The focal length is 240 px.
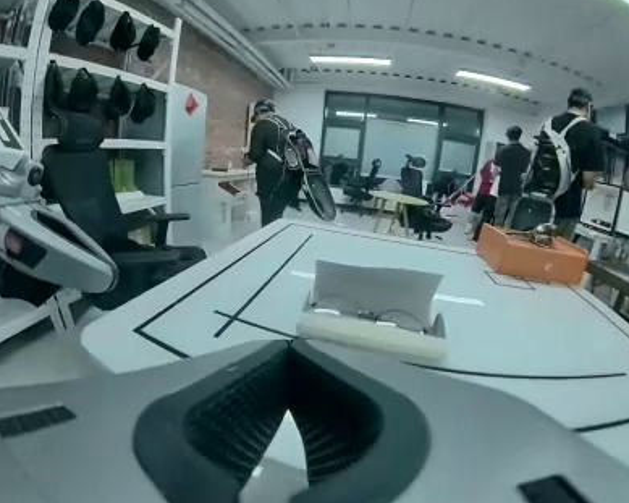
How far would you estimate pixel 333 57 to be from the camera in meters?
2.892

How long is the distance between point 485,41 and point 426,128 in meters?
2.058

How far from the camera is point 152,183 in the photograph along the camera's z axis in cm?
162.3

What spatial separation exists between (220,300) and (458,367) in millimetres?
290

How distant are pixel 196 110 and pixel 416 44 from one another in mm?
2952

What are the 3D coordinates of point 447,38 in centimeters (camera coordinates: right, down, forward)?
(186.2, -278.5, 234.4)

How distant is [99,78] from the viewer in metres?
0.855

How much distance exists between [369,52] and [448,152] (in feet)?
8.145

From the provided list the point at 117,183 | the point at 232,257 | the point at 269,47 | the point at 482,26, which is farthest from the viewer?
the point at 269,47

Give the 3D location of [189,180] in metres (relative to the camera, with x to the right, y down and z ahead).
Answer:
(-1.130, -0.631, 1.977)

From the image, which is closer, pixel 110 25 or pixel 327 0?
pixel 110 25

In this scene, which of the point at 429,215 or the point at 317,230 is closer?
the point at 317,230

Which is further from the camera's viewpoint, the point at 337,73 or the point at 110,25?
the point at 337,73

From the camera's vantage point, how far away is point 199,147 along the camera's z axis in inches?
77.27

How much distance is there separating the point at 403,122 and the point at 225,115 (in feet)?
10.868

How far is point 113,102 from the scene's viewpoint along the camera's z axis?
95.2 centimetres

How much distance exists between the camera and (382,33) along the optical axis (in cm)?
246.7

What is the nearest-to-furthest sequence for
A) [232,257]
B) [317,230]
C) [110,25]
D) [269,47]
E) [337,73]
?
[232,257] → [317,230] → [110,25] → [269,47] → [337,73]

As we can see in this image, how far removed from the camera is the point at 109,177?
935 millimetres

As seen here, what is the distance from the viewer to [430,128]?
419.2 centimetres

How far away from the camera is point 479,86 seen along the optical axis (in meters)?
3.582

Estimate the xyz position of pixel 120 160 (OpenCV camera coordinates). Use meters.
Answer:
(-1.407, -0.628, 1.378)

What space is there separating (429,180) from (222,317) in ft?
16.979
